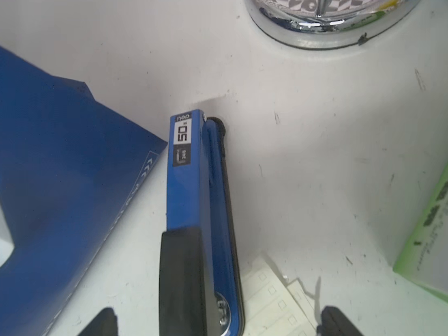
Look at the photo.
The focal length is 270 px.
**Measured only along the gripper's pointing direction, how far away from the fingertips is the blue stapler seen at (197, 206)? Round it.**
7 centimeters.

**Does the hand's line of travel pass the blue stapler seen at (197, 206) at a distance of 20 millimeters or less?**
Yes.

